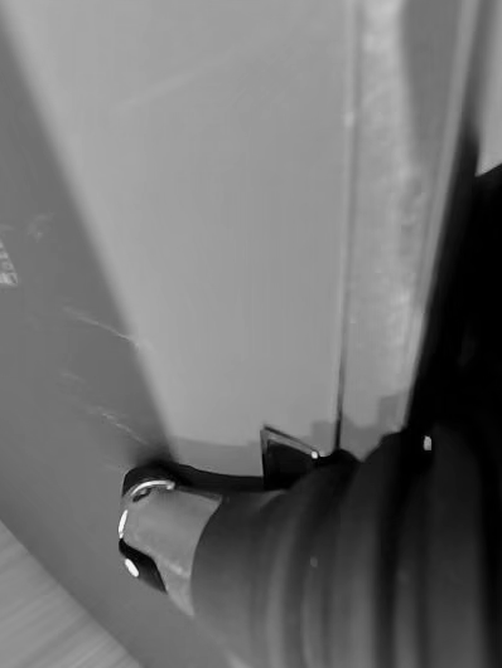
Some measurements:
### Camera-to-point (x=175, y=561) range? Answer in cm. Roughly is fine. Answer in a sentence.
It's 8 centimeters away.

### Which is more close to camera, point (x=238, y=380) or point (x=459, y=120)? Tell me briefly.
point (x=459, y=120)

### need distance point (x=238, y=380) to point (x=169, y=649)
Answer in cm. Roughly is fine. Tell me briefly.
Roughly 17 centimeters.

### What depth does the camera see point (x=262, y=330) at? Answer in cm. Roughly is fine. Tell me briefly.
7 centimeters or so.

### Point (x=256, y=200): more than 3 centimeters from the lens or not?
Yes.

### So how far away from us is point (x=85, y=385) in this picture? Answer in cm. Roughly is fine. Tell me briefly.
Depth: 11 centimeters.

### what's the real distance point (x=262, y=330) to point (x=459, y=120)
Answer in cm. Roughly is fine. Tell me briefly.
roughly 4 centimeters

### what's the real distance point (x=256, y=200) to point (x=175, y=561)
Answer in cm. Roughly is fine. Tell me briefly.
Approximately 7 centimeters.

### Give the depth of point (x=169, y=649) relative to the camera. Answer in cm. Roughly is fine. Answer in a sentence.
The camera is 17 centimeters from point (x=169, y=649).

